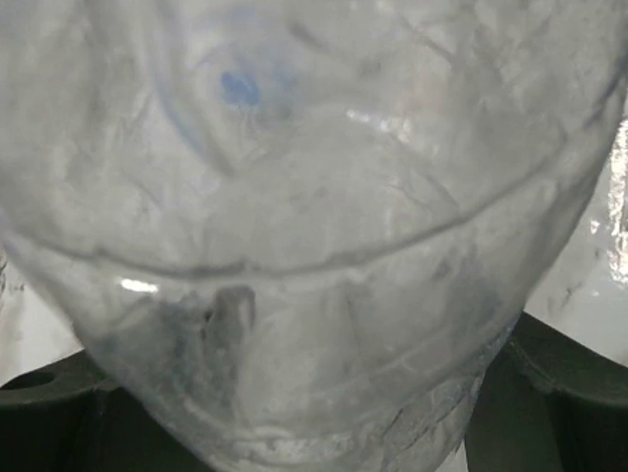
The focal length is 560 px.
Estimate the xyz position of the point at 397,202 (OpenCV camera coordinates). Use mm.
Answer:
(31, -12, 205)

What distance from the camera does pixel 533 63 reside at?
0.687 ft

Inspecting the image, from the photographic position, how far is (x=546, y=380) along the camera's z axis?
0.072 metres

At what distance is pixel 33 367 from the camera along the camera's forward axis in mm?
242

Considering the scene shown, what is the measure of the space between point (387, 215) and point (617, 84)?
108 mm

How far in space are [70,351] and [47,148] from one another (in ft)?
0.285

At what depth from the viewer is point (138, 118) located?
24.6cm

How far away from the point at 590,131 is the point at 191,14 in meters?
0.180

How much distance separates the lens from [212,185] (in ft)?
0.744

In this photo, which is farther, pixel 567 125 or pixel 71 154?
pixel 71 154

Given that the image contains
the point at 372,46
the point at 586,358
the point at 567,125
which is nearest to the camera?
the point at 586,358

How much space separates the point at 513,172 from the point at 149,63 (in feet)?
0.538

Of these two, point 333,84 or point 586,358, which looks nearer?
point 586,358

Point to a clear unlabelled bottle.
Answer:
(327, 142)

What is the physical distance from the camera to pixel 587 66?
0.687 feet

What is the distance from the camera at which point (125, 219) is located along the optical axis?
0.754 feet

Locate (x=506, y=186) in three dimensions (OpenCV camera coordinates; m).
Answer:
(0.072, -0.018, 0.200)

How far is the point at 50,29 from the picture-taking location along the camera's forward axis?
268 mm
